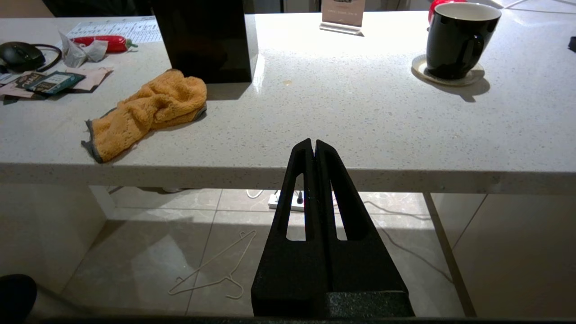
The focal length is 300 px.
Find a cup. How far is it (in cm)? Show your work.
Position in the image: (458, 38)
Edge pixels: (428, 32), (485, 47)
Span in pixels = √((485 − 428)² + (47 − 32)²) = 59 px
Physical span ≈ 8.2 cm
Distance from the camera = focal length × physical span ÷ span in pixels = 300 × 8.2 ÷ 59 = 41.7 cm
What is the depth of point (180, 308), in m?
0.999
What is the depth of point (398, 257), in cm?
110.6
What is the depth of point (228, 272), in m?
1.057
